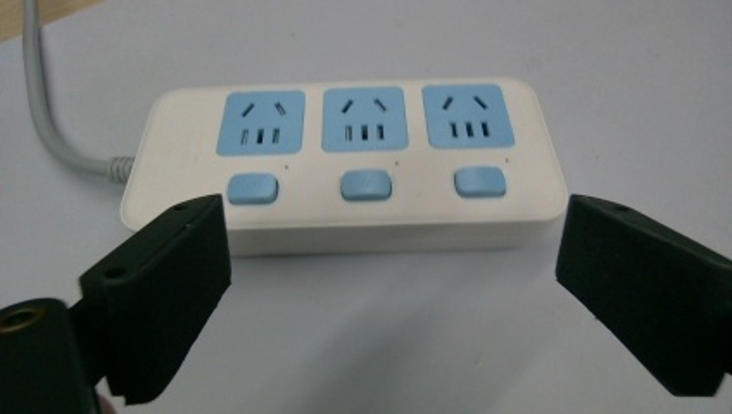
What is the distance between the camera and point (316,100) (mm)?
Approx. 161 millimetres
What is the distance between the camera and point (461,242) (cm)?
Approx. 14.8 centimetres
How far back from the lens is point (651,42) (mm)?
Approx. 215 millimetres
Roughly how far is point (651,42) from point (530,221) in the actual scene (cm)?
Approx. 16.9 centimetres
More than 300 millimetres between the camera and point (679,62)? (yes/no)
No
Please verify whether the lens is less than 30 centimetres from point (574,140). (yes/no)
Yes
